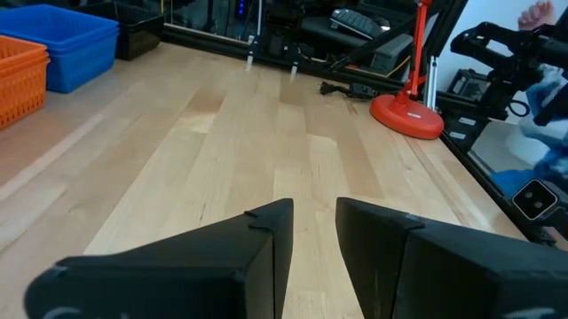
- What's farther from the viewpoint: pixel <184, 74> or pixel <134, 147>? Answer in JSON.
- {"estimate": "pixel <184, 74>"}
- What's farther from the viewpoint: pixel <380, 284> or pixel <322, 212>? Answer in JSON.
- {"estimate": "pixel <322, 212>"}
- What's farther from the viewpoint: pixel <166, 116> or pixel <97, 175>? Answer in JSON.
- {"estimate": "pixel <166, 116>"}
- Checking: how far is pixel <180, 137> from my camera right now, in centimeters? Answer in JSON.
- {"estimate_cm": 36.6}
